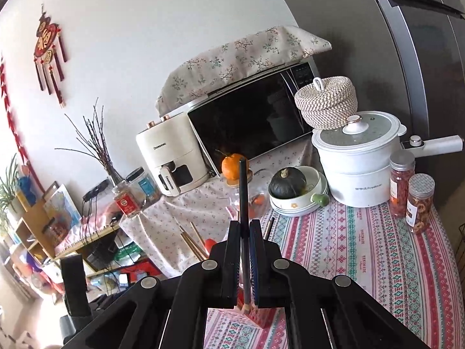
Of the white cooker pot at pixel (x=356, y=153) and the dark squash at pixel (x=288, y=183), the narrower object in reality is the dark squash.
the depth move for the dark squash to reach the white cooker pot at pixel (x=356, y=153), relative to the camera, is closer
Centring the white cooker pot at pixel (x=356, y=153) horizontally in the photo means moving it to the left.
